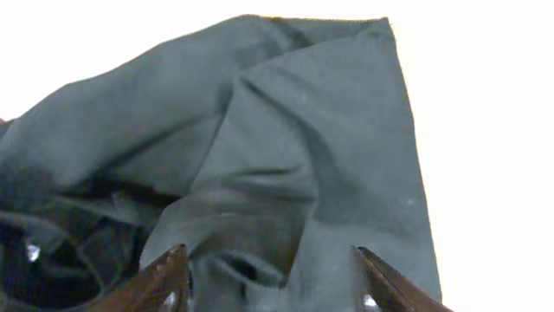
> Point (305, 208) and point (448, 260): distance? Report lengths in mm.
93mm
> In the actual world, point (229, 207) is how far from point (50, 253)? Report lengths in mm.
139mm
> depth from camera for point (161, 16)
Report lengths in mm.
179mm
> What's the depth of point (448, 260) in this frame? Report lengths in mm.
170mm
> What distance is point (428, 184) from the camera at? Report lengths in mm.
163mm
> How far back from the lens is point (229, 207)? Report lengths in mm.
175mm
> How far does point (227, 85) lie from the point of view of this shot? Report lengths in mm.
169mm
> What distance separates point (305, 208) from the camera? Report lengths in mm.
171mm
